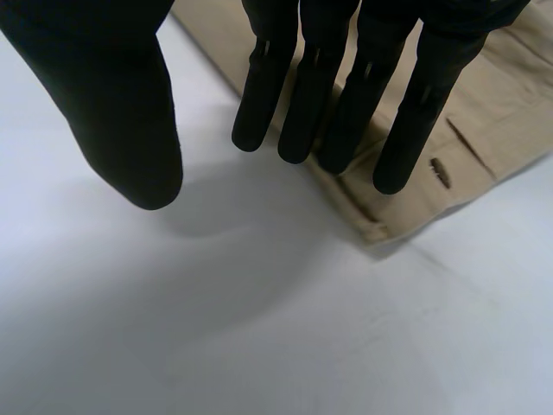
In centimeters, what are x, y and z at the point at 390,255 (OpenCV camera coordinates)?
(6.2, 2.7, 18.0)

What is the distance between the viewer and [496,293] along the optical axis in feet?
0.632

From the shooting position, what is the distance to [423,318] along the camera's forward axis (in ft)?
0.552

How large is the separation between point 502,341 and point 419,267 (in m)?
0.057

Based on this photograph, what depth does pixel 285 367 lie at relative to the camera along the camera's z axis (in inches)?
5.70

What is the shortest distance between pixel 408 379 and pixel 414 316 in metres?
0.030

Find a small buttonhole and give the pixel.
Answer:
(440, 171)

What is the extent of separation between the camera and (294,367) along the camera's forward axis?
0.146 m

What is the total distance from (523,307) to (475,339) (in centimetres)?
4.8

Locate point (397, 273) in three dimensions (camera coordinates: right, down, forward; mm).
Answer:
(65, 36, 176)

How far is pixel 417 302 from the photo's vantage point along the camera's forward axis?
17.2cm

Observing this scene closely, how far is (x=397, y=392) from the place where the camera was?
0.485ft

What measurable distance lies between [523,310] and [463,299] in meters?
0.043

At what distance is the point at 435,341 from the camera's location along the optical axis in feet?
0.536

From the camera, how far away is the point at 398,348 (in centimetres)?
15.7
